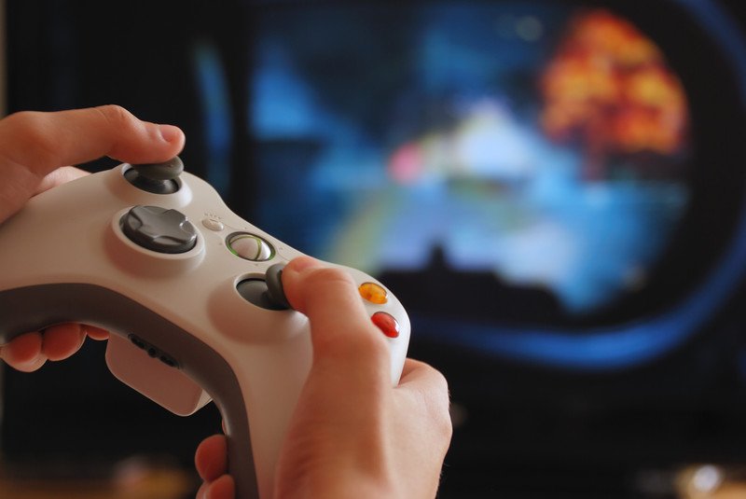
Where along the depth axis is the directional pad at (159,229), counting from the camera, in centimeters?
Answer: Roughly 38.0 cm.
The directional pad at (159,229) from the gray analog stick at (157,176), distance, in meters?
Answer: Around 0.034 m.
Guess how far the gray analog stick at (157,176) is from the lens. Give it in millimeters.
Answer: About 407 mm from the camera.
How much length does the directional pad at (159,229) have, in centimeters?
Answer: Estimated 2.5 cm.
